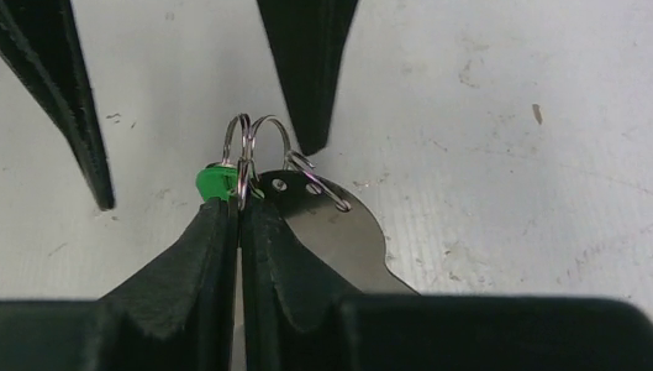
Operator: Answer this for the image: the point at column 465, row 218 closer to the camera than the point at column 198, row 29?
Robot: Yes.
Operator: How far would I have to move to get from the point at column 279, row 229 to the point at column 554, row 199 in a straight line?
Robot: Roughly 19.6cm.
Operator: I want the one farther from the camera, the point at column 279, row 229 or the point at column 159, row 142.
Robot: The point at column 159, row 142.
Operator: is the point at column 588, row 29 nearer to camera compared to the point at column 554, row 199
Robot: No.
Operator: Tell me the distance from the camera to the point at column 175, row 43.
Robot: Roughly 33.3cm.
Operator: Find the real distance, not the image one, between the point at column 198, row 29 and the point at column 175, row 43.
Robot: Roughly 1.8cm.
